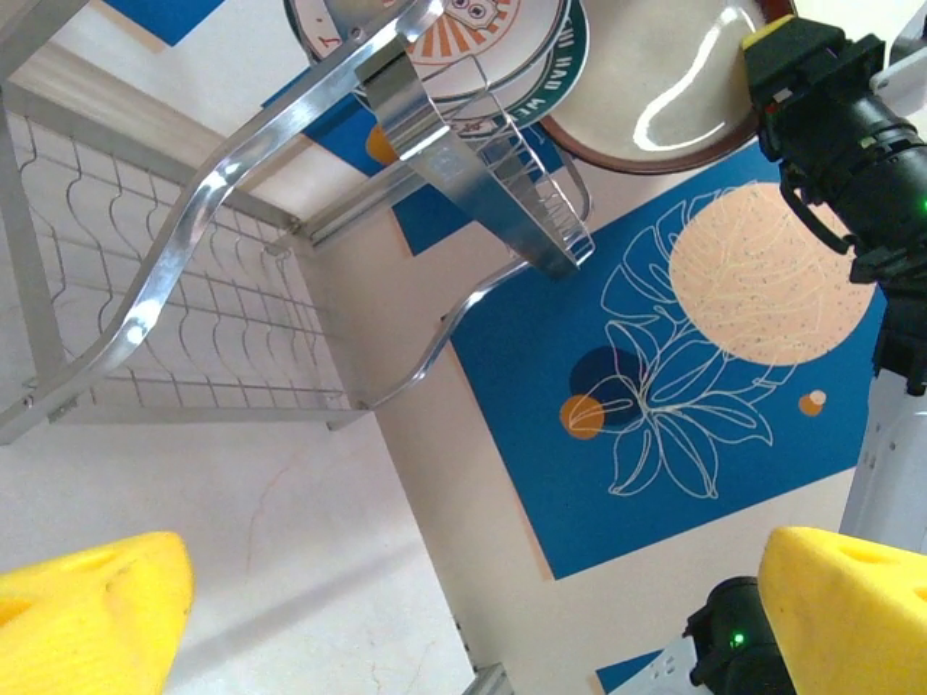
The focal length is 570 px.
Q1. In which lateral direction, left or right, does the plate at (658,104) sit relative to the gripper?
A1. Right.

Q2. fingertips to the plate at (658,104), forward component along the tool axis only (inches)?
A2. ~15.3 inches.

